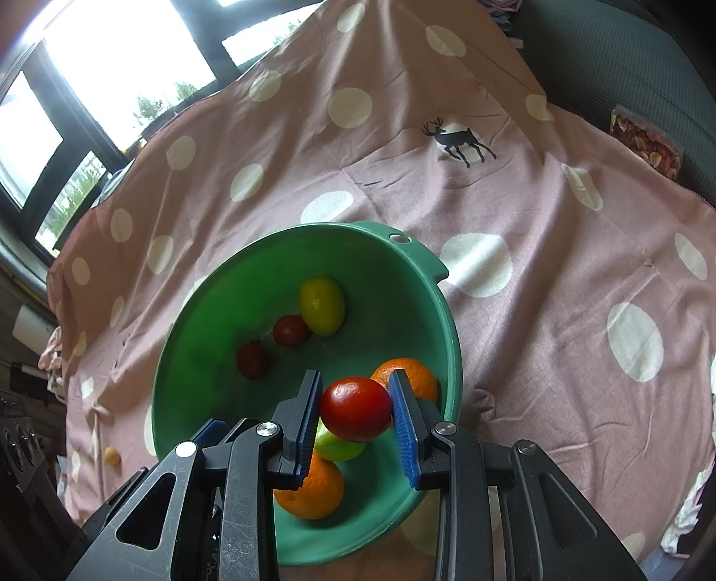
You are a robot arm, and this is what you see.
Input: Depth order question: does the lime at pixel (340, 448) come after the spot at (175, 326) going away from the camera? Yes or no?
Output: No
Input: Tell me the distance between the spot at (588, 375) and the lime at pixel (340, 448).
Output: Roughly 174 mm.
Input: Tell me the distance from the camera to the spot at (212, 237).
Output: About 370 mm.
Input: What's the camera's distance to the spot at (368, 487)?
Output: About 147 mm.
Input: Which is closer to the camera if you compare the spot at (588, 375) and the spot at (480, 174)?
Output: I'd say the spot at (588, 375).
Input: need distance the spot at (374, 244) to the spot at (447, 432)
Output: Estimated: 111 mm.
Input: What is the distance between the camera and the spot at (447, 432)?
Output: It's about 77 mm away.
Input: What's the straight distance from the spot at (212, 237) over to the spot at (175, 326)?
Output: 237 mm
